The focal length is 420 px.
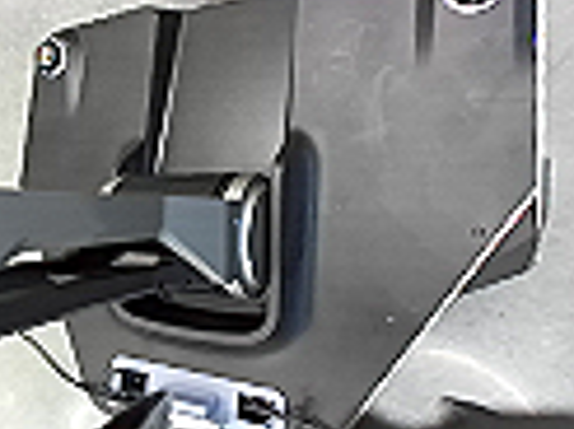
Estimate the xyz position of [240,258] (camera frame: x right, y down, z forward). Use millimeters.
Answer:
(-42, 39, 371)

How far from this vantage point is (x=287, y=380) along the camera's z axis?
1.372 ft

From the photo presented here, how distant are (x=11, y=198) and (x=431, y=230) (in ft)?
1.106

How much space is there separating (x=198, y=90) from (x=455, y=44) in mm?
303

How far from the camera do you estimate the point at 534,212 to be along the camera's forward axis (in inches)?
15.12

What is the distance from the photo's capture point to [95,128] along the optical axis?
55.2 cm

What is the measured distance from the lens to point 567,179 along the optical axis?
2.062 ft

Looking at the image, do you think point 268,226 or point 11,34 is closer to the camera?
point 268,226

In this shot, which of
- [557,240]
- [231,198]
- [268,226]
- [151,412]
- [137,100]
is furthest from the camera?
[557,240]

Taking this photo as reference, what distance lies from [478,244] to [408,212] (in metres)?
0.064

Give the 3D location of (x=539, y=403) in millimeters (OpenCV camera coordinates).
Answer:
(359, 272, 642)

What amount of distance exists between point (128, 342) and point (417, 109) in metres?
0.416

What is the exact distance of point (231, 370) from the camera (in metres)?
0.439

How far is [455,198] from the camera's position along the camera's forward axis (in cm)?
39.8

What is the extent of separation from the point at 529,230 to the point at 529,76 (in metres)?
0.135

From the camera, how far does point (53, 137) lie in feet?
1.899

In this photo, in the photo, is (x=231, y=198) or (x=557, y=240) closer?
(x=231, y=198)

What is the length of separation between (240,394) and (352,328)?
13.5 cm

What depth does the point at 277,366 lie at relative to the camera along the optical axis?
0.422 m

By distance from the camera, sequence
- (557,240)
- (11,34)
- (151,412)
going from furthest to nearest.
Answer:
(11,34), (557,240), (151,412)

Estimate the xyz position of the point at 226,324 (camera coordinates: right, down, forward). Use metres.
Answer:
(-0.065, 0.117, 0.444)

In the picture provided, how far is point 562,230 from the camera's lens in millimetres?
632

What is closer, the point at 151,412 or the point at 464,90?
the point at 151,412
